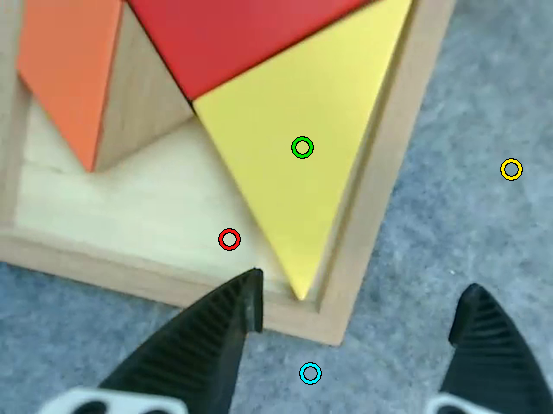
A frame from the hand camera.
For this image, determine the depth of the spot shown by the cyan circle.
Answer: 13.7 cm
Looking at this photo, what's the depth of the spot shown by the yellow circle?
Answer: 12.3 cm
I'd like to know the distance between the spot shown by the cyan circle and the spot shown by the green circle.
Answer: 8.0 cm
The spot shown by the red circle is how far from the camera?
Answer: 12.6 cm
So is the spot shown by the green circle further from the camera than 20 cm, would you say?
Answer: no
